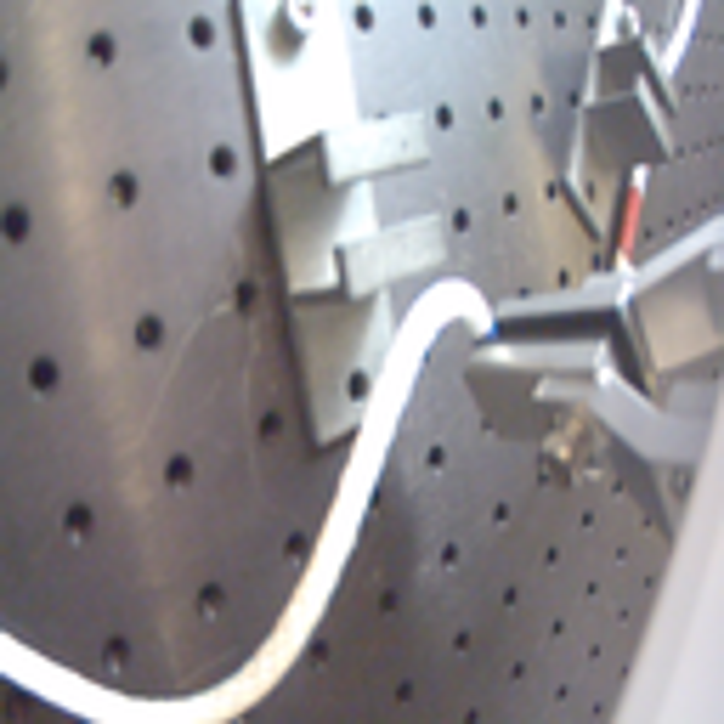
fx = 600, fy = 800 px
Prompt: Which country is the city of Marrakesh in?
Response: Morocco

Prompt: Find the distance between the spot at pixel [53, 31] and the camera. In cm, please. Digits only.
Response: 10.7

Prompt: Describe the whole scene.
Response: A metal board covered in rows of round holes fills most of the view, with several grey fixtures on or near it. A thick white cable curves up from the lower left to a grey holder on the right. A small red piece shows near the upper right, and the picture is somewhat blurry.

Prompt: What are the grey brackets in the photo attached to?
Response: A metal board with holes

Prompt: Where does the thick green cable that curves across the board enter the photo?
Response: The thick cable curving across the board is white, not green, and it enters at the lower left.

